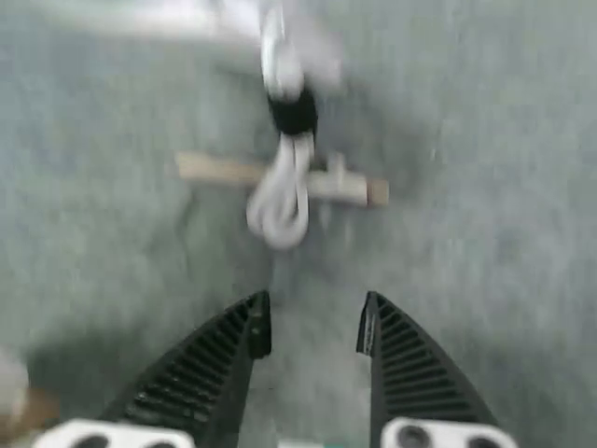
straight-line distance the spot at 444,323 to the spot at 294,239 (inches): 4
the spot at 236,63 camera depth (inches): 12
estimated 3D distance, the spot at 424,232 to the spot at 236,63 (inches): 7
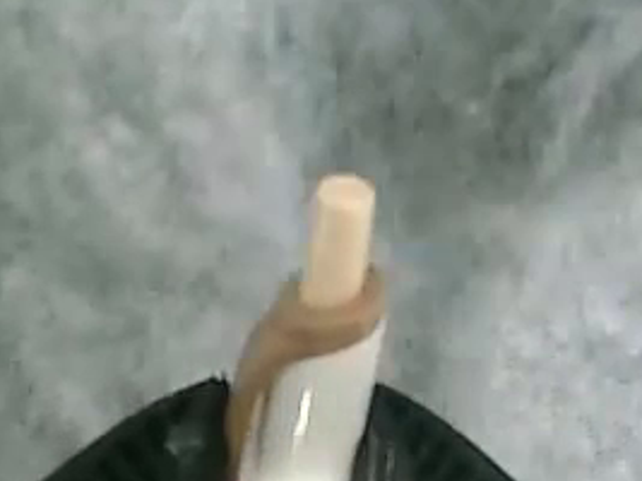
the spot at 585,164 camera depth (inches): 6
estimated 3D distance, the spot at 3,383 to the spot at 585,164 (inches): 4
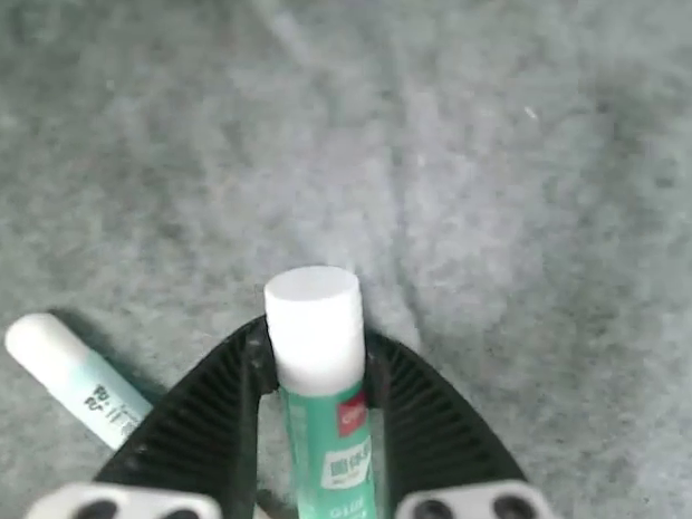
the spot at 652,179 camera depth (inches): 5
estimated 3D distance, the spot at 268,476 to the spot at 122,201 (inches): 3
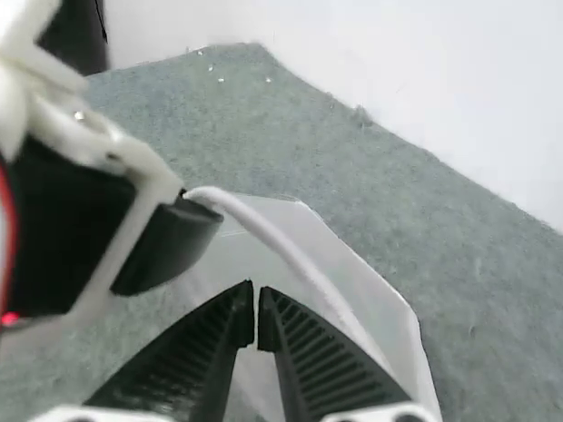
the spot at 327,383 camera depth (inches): 3
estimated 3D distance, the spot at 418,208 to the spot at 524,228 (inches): 5
